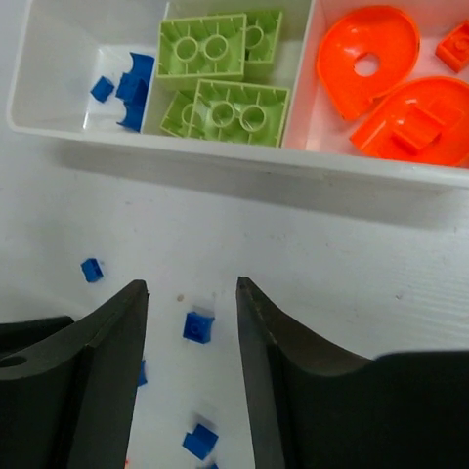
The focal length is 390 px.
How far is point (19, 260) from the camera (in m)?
0.33
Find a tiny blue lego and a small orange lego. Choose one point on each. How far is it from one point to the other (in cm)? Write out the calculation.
Tiny blue lego: pixel (197, 327), depth: about 23.9 cm
Small orange lego: pixel (467, 41), depth: about 18.0 cm
Difference in the image plane: about 19.6 cm
Depth difference = 23.9 - 18.0 = 5.9 cm
Distance = sqrt(difference in the image plane^2 + depth difference^2) = sqrt(19.6^2 + 5.9^2) = 20.5 cm
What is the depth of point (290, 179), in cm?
22.6
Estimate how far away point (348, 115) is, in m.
0.19
